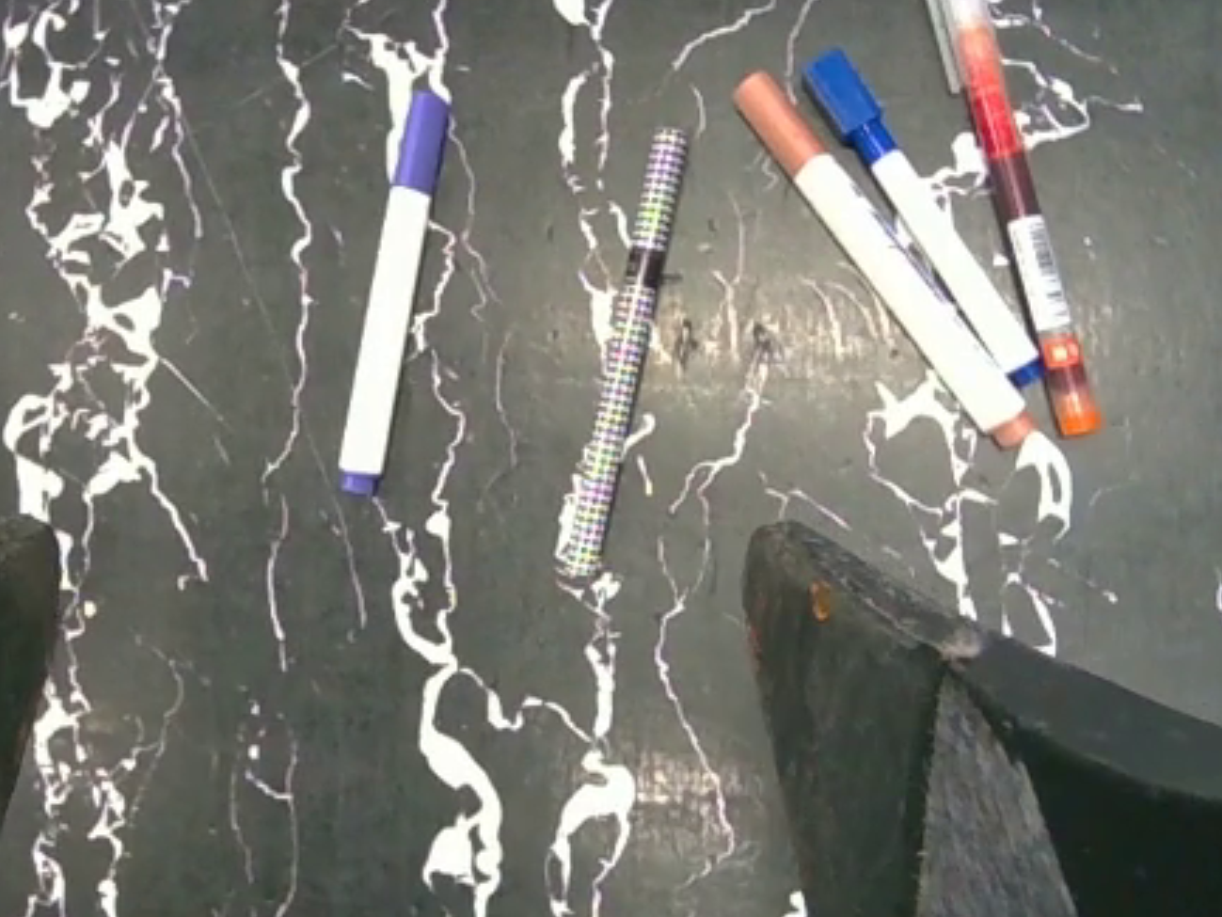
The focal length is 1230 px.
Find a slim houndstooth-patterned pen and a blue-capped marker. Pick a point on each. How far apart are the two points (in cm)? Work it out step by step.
Slim houndstooth-patterned pen: at (653, 227), depth ≈ 34.8 cm
Blue-capped marker: at (833, 86), depth ≈ 33.3 cm
Gap across the image ≈ 6.0 cm
Depth gap = 34.8 - 33.3 = 1.5 cm
Total distance = √(gap across the image² + depth gap²) = √(6.0² + 1.5²) = 6.2 cm
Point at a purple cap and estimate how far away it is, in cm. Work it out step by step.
Location: (427, 108)
Opposite edges: (413, 187), (433, 94)
Size in pixels = √((433 - 413)² + (187 - 94)²) = 95 px
Actual size ≈ 2.9 cm
Distance = focal length · actual size / size in pixels = 1230 · 2.9 / 95 = 37.5 cm
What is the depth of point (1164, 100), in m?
0.321
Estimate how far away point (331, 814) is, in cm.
37.3
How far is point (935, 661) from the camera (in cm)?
9.5
